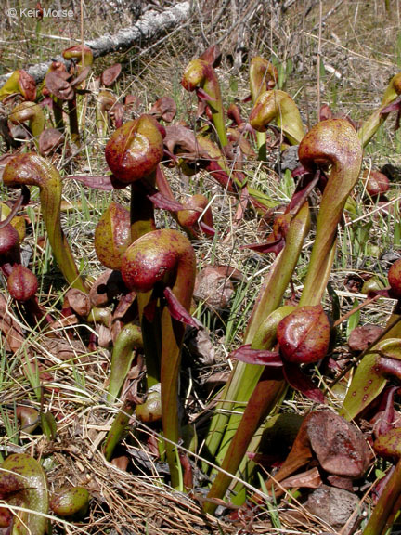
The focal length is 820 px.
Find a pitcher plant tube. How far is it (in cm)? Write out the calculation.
Position in the image: (172, 304)
Edges: (159, 231), (177, 484)
Apparent size = √((177 − 159)² + (484 − 231)²) = 254 px
Physical size ≈ 29.3 cm
Distance = focal length × physical size / apparent size = 820 × 29.3 / 254 = 94.6 cm
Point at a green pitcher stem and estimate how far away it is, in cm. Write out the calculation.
Position in the image: (258, 316)
Edges: (210, 453), (306, 202)
Apparent size = √((306 − 210)² + (453 − 202)²) = 269 px
Physical size ≈ 35.0 cm
Distance = focal length × physical size / apparent size = 820 × 35.0 / 269 = 106.7 cm
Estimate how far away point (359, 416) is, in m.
1.15
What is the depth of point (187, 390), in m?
1.27
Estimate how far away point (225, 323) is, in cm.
141.5
